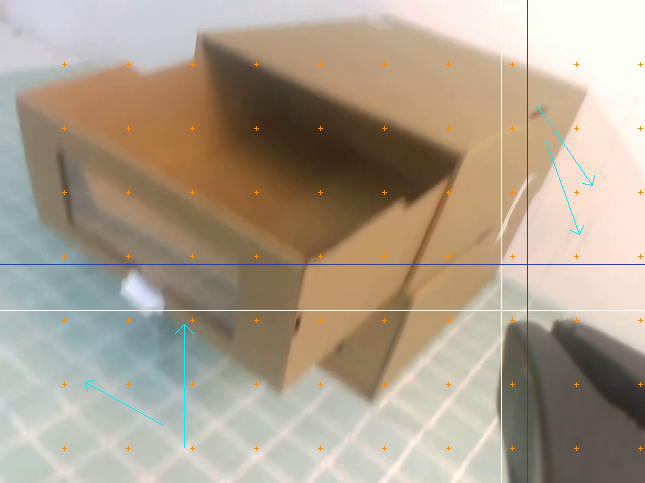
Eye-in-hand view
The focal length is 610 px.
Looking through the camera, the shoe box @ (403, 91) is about 0.549 metres away.
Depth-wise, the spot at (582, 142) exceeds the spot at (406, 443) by 0.146 metres.
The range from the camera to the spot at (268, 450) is 0.528 metres.
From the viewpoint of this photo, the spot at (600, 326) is 0.788 metres away.
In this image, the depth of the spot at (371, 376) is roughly 0.594 metres.
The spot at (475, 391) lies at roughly 0.650 metres from the camera.
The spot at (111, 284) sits 0.662 metres from the camera.
